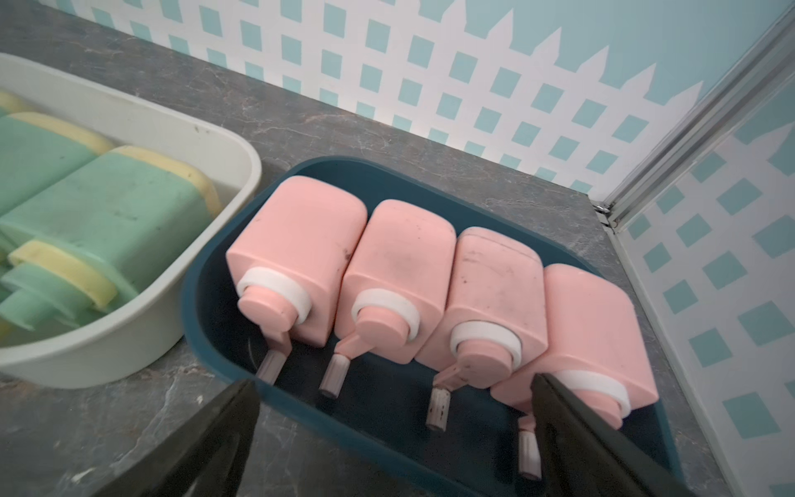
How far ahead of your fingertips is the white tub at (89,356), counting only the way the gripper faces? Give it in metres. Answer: 0.021
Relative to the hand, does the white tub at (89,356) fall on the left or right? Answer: left
